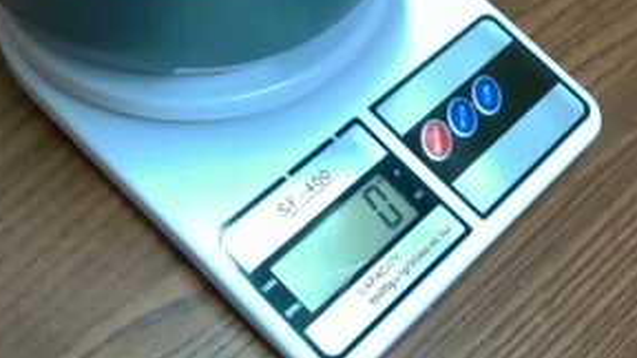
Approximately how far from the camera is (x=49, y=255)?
23.9 cm

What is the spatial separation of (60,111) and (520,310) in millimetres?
169

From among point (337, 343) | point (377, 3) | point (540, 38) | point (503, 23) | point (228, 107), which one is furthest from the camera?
point (540, 38)

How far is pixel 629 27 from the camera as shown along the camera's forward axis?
31.3cm

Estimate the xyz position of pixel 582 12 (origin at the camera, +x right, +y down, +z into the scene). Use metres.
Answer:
(0.114, -0.072, 0.315)

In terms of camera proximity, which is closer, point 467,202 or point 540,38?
point 467,202

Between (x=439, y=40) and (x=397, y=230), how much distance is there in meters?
0.079

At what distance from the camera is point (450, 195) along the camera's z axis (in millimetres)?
243

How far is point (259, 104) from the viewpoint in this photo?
0.239 m

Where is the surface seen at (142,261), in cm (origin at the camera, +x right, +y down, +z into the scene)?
(-5.9, 2.8, 24.0)

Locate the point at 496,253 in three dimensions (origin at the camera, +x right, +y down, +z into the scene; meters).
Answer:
(0.063, 0.026, 0.253)

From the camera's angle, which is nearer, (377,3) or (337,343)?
(337,343)

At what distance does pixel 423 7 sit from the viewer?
0.905ft

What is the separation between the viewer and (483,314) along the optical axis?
0.240 m

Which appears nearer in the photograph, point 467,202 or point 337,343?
point 337,343

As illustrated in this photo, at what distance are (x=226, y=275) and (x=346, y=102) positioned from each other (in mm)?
75

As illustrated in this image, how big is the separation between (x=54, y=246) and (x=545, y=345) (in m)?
0.168

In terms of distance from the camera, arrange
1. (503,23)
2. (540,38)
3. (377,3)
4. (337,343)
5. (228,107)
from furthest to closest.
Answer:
(540,38) > (503,23) > (377,3) > (228,107) > (337,343)

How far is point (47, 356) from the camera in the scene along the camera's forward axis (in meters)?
0.222

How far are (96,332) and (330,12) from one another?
0.124 meters

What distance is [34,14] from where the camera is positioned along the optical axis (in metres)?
0.199

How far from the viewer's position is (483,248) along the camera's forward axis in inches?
9.33

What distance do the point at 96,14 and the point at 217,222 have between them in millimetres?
73
